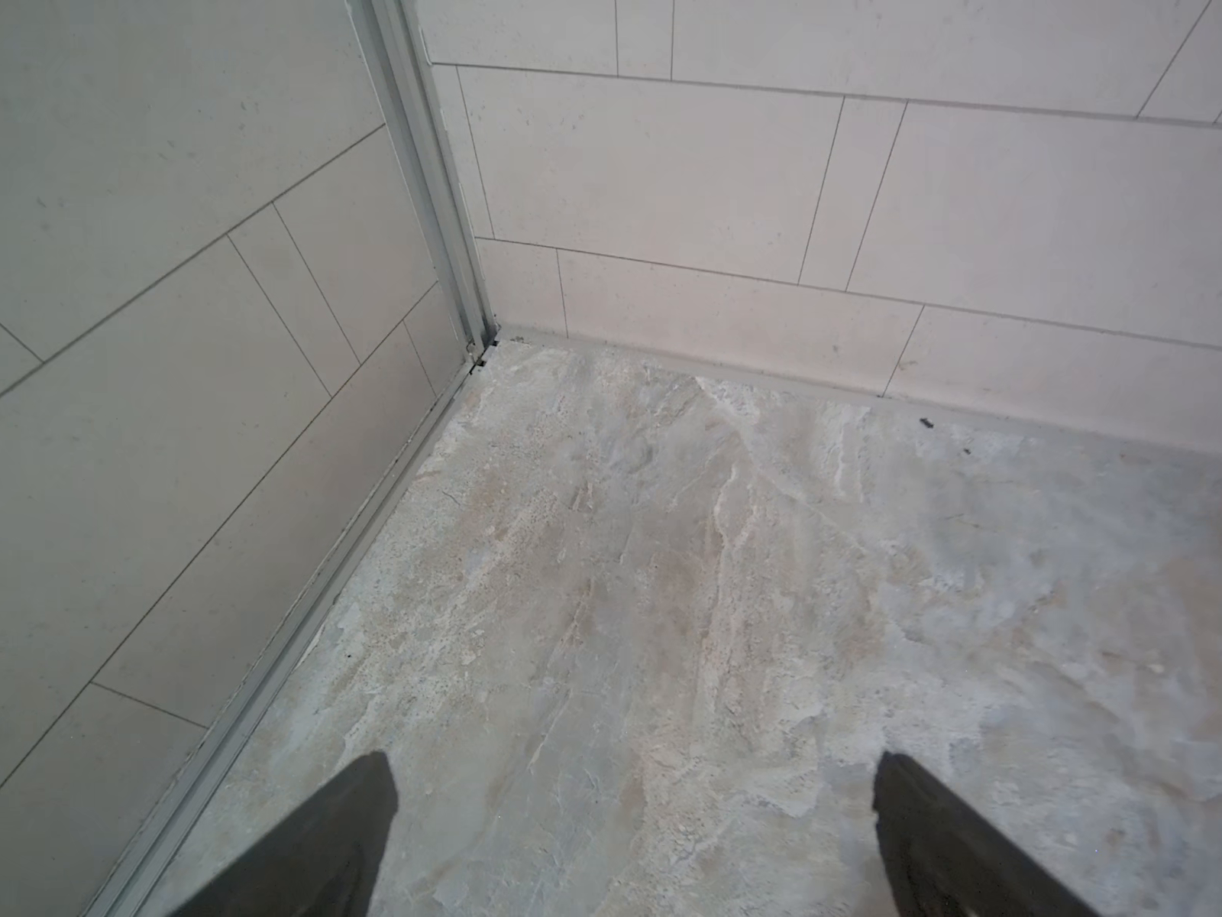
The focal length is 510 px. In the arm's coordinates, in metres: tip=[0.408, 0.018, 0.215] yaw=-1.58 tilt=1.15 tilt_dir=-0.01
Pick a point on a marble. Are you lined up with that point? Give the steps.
Marble: pixel (683, 590)
Where the gripper would land, going straight down: (642, 860)
Error right in the picture: about 0.028 m
Error up in the picture: about 0.128 m
Picture right, in the arm's axes = (cos(yaw), sin(yaw)) = (cos(-1.58), sin(-1.58)) = (-0.009, -1.000)
Picture up, in the arm's axes = (-sin(yaw), cos(yaw)) = (1.000, -0.009)
Move = error right * picture right + error up * picture up = 0.028 * (-0.009, -1.000) + 0.128 * (1.000, -0.009) = (0.128, -0.029) m
New position = tip + move = (0.408, 0.018) + (0.128, -0.029) = (0.536, -0.011) m
Distance to move = sqrt(0.128^2 + (-0.029)^2) = 0.131 m
Lined up (within 0.02 m)? 0.131 >= 0.02, so no
